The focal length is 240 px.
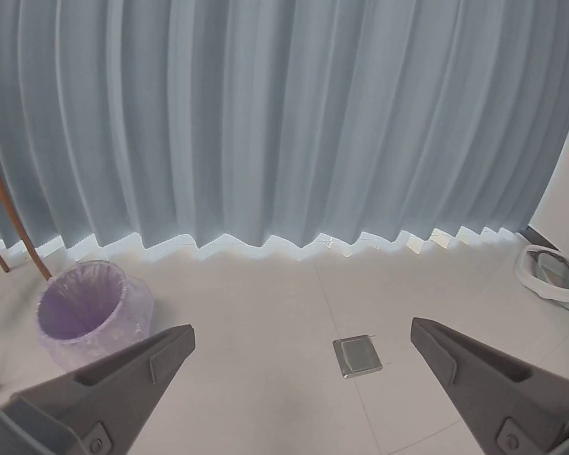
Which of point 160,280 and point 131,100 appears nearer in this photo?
point 131,100

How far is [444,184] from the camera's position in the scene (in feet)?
2.709

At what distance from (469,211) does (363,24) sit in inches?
37.79

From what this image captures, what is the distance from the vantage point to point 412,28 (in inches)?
19.94

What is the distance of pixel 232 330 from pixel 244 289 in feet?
0.516

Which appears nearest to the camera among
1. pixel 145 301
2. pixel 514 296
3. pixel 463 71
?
pixel 145 301

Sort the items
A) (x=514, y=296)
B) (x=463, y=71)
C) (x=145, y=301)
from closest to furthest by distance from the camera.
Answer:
(x=145, y=301) → (x=463, y=71) → (x=514, y=296)

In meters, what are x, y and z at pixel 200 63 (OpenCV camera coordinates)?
(-0.241, -0.441, 0.546)

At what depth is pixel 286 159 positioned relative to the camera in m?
0.770

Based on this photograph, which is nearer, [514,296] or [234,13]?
[234,13]

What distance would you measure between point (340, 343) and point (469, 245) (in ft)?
3.124

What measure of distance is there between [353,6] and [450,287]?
1039 mm

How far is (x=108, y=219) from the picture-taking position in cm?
79.2

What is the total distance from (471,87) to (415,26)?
0.304 meters

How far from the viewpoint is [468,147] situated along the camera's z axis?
0.716 meters

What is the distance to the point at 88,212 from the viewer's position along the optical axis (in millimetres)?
723

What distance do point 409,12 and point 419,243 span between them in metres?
0.964

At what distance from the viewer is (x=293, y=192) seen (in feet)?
2.732

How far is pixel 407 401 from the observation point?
0.477 meters

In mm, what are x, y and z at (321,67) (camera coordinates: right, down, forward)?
(98, -455, 578)

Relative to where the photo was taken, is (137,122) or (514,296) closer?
(137,122)

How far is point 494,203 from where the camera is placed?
91.2cm

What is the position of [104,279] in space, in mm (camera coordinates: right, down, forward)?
(-436, 129, 493)
